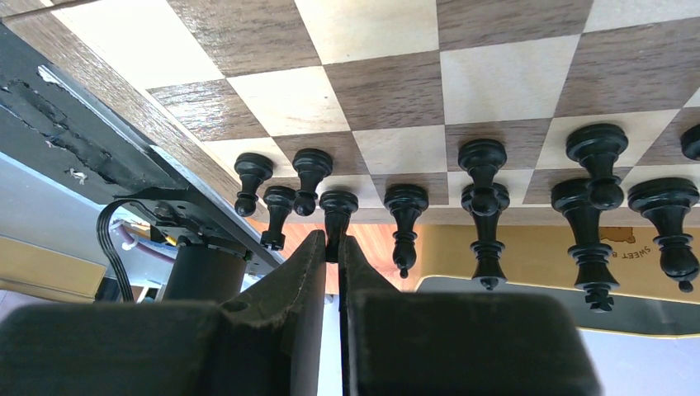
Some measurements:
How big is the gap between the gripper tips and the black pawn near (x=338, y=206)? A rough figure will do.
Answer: Approximately 0.02 m.
